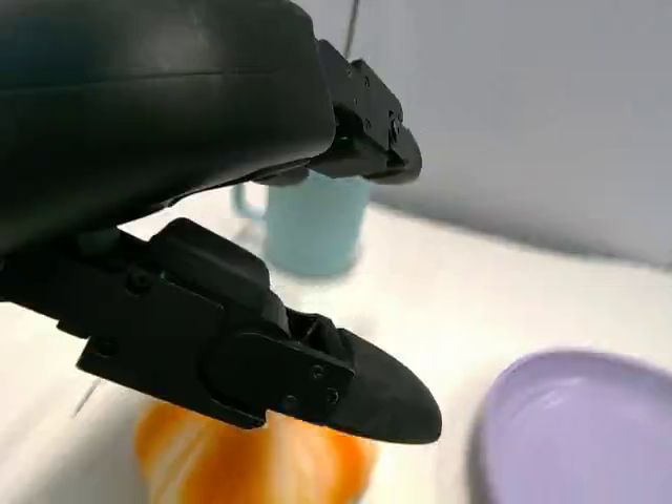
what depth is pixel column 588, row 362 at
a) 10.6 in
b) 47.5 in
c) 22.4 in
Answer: a
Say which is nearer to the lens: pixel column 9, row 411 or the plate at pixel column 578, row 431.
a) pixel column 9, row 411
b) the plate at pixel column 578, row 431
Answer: a
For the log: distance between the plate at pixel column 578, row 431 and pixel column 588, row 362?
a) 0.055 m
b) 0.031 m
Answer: a
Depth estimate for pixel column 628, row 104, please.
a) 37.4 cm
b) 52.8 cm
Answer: a
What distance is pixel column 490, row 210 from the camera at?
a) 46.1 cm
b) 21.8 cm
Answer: a
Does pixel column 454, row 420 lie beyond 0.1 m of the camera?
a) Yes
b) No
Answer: a
